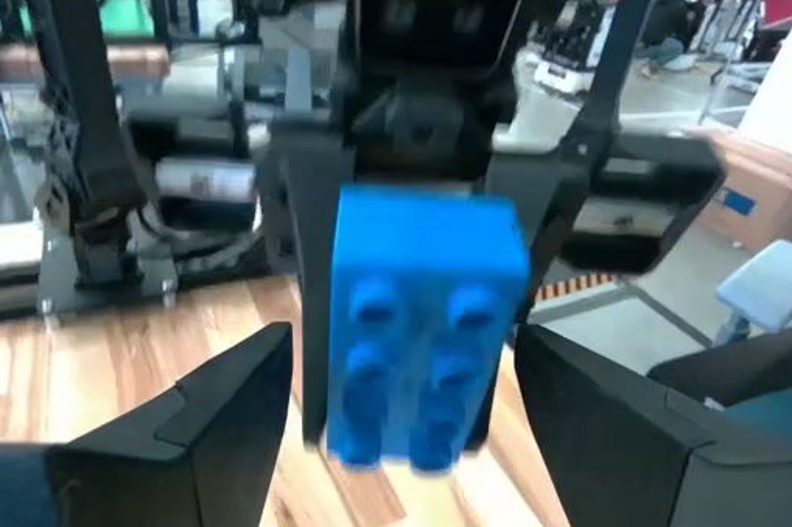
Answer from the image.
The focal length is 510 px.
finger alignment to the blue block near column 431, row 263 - Right: 1 millimetre; up: 26 millimetres.
